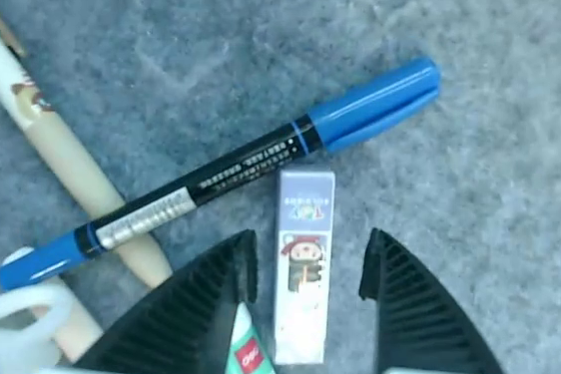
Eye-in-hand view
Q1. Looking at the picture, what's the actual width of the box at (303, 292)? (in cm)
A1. Probably around 1.6 centimetres.

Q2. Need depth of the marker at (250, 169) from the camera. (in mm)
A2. I'd estimate 133 millimetres.

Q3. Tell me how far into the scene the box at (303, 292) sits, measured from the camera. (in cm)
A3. The box at (303, 292) sits about 13.7 centimetres away.

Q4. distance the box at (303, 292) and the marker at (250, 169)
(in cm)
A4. Approximately 4.1 centimetres.

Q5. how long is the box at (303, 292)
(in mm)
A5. Best guess, 61 millimetres.

